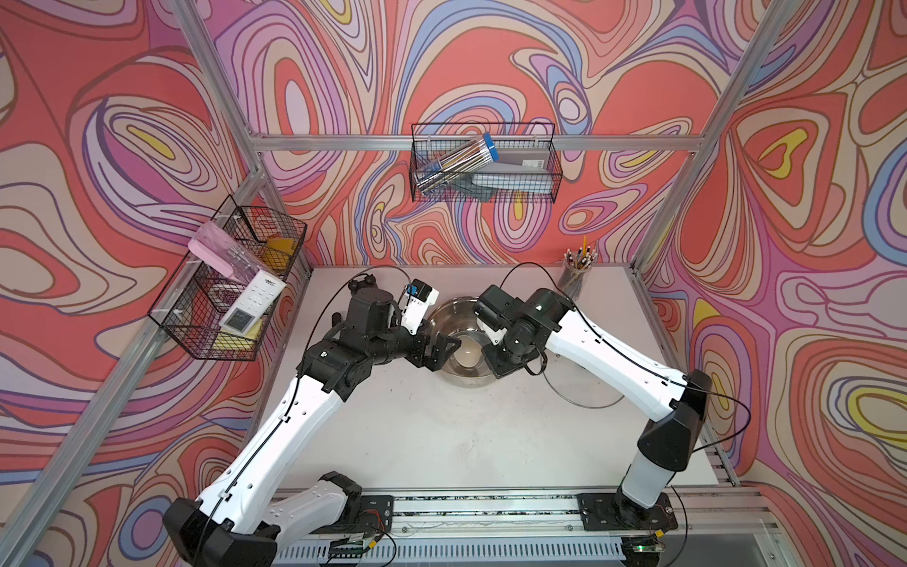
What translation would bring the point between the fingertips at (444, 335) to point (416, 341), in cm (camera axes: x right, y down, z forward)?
-4.7, 0.1, -9.3
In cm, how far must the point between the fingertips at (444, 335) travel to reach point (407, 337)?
11.5
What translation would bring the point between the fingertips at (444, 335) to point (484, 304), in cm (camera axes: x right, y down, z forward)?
7.3, -6.4, -10.3
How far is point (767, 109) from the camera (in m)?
0.749
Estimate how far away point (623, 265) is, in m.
1.257
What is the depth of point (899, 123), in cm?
52.2
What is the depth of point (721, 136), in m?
0.881
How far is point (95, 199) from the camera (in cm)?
53.6
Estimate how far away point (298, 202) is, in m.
1.058
